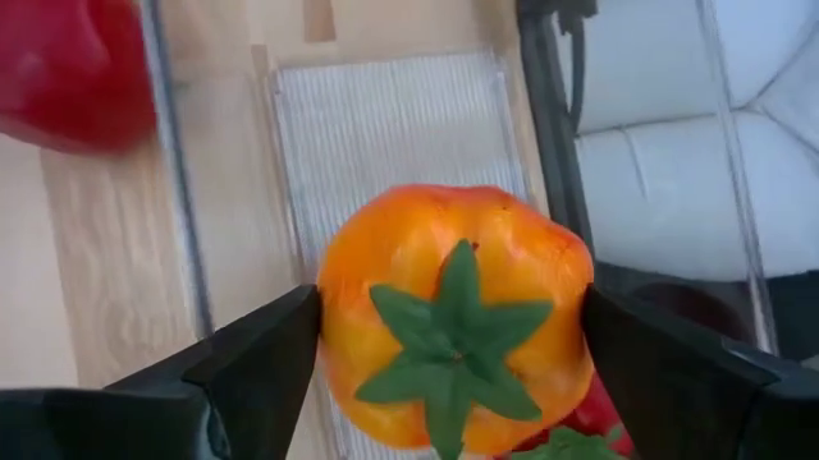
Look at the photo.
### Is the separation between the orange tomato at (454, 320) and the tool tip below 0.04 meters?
Yep.

